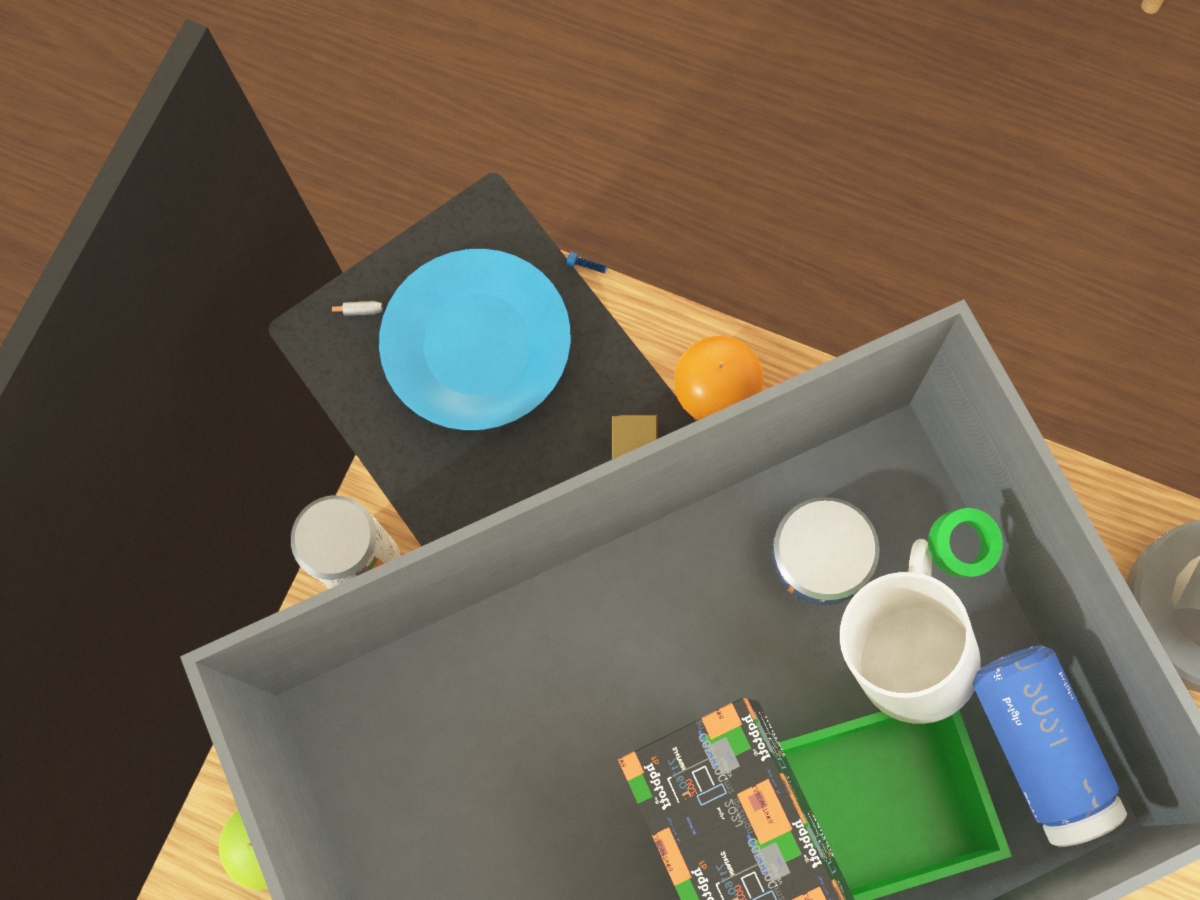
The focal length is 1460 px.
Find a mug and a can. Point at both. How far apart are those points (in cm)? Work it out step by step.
Mug: at (911, 643), depth ≈ 111.1 cm
Can: at (825, 551), depth ≈ 117.7 cm
Difference across the image ≈ 8.6 cm
Depth difference = 117.7 − 111.1 = 6.6 cm
Total distance = √(difference across the image² + depth difference²) = √(8.6² + 6.6²) = 10.8 cm
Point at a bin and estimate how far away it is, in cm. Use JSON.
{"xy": [897, 801], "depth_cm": 115.4}
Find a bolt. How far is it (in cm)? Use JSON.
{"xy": [584, 263], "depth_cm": 128.3}
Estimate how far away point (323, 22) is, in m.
2.398
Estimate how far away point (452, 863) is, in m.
1.158
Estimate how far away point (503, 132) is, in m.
2.331
